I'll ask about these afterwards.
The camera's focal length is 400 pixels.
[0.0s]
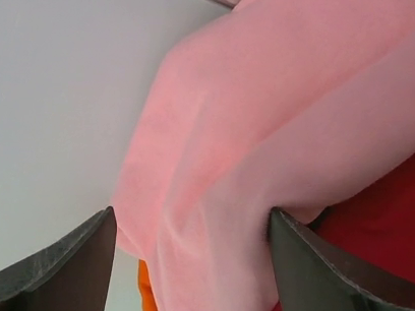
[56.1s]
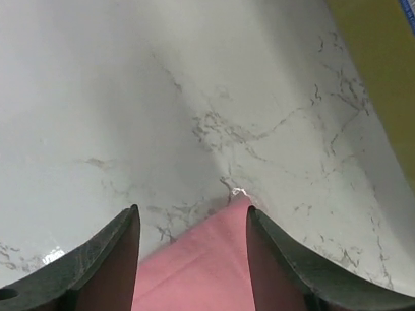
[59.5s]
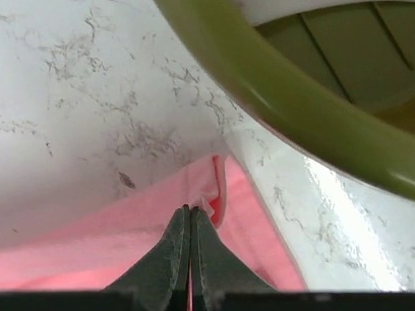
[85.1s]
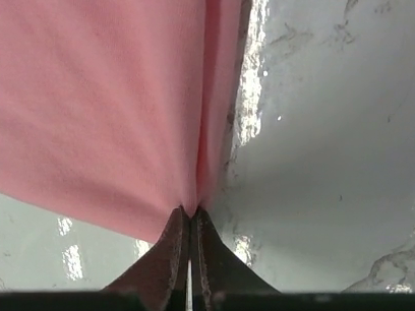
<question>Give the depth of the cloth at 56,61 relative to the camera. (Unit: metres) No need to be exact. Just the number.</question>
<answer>0.14</answer>
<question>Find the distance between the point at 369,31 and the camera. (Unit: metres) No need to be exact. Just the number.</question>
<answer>0.10</answer>
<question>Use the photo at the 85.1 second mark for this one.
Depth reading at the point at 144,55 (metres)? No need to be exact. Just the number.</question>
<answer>0.13</answer>
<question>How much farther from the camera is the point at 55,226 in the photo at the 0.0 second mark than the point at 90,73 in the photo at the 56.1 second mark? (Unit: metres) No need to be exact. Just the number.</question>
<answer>0.13</answer>
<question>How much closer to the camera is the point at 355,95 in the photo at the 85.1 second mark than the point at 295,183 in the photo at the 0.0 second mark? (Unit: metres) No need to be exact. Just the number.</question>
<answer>0.05</answer>
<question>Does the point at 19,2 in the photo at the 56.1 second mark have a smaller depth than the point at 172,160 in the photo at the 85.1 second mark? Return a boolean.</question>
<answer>false</answer>
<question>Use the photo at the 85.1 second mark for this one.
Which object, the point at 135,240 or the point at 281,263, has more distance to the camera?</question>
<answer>point at 135,240</answer>
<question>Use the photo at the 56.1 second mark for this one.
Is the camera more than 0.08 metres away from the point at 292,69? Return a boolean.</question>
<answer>true</answer>
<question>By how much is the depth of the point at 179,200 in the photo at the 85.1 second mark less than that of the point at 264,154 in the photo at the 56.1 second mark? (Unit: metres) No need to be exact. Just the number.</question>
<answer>0.04</answer>
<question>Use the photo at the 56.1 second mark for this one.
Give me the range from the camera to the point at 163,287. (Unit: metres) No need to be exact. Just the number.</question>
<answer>0.18</answer>
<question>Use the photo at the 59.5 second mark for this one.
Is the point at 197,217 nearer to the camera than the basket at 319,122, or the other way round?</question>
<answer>basket at 319,122</answer>
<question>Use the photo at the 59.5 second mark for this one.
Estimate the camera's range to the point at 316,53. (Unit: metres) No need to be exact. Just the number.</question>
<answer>0.20</answer>
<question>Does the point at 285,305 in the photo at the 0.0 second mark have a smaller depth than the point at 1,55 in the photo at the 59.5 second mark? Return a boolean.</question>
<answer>true</answer>
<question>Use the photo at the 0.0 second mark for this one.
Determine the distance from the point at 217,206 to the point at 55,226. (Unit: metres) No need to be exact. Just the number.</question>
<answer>0.18</answer>
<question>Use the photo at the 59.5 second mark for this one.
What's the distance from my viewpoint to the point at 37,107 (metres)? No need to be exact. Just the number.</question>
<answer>0.25</answer>
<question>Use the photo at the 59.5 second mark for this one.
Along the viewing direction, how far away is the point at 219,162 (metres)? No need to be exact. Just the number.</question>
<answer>0.23</answer>
